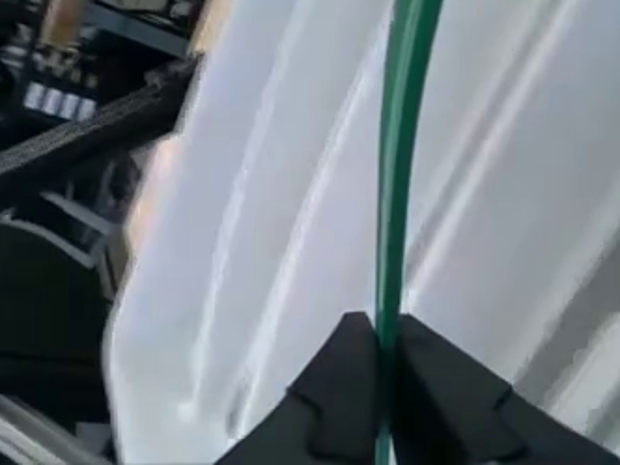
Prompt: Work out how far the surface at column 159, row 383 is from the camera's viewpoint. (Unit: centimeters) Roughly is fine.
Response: 30 cm

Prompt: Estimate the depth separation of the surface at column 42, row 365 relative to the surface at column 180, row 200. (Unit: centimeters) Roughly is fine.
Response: 8 cm

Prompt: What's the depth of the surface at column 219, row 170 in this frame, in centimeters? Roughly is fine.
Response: 27 cm

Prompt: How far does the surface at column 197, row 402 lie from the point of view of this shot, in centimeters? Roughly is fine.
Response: 28 cm

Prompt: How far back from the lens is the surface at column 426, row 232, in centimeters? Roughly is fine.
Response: 20 cm

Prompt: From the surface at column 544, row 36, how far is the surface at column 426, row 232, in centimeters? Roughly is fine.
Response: 7 cm

